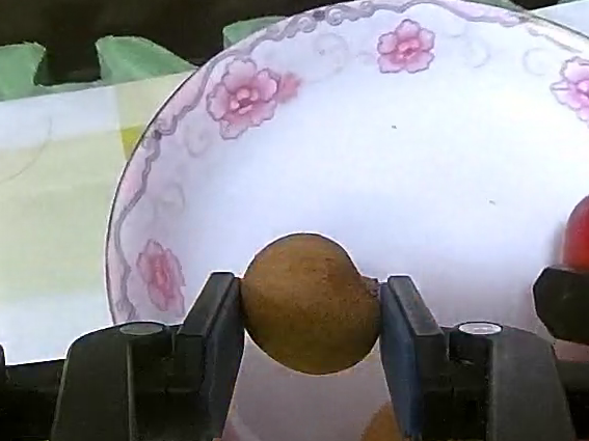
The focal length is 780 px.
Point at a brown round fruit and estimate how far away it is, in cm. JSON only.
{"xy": [306, 302], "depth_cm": 14.1}
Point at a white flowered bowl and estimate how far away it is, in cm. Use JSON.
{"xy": [433, 133], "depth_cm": 24.6}
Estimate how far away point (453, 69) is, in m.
0.251
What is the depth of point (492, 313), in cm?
21.1
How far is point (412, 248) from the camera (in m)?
0.223
